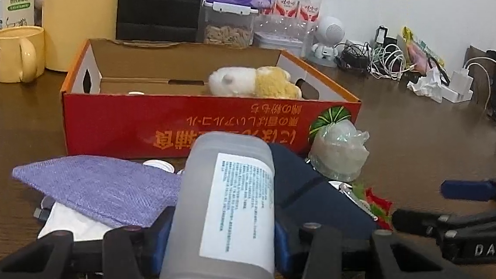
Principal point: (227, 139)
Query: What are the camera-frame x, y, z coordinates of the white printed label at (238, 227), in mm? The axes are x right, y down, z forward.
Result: 6, 34, 112
